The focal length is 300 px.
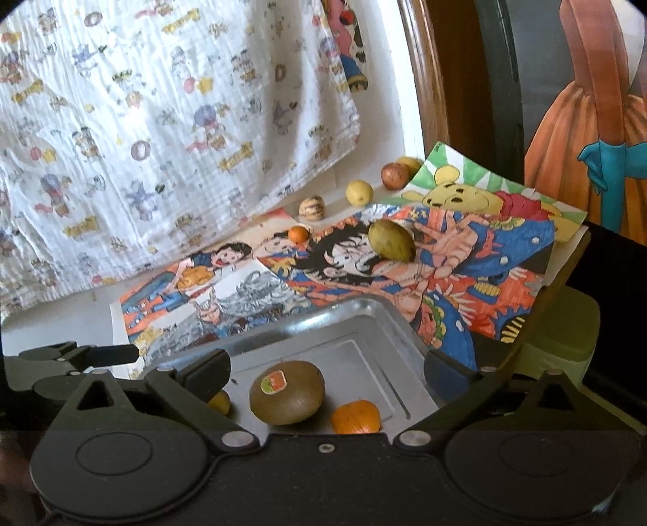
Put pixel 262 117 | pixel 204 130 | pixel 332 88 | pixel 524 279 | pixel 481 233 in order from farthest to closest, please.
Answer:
pixel 332 88 > pixel 262 117 > pixel 204 130 > pixel 481 233 > pixel 524 279

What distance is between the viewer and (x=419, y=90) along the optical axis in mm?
580

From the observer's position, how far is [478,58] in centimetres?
55.2

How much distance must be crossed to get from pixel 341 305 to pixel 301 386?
13.4 centimetres

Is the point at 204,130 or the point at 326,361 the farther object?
the point at 204,130

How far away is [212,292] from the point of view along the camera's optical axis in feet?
1.457

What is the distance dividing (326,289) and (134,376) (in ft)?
0.910

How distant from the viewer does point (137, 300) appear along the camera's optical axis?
469 millimetres

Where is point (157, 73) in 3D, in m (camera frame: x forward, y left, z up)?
(0.358, 0.282, 0.343)

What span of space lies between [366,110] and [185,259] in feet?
1.698

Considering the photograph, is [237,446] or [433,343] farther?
[433,343]

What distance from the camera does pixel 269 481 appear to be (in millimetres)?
44

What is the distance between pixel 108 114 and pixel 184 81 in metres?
0.142

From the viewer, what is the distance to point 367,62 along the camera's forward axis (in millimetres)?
571

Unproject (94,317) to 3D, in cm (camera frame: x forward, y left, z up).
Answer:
(47.9, 47.2, -7.7)

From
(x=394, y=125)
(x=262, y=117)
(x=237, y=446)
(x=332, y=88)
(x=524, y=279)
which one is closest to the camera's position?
(x=237, y=446)

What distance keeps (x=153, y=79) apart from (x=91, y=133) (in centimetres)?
13.7

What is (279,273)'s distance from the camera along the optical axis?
44.5 cm

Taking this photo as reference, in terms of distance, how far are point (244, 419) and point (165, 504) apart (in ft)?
0.798

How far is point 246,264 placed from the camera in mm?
476

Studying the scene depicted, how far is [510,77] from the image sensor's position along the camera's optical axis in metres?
0.540

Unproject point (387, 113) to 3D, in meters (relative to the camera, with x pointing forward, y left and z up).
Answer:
(0.659, -0.151, 0.410)

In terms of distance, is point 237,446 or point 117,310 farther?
point 117,310
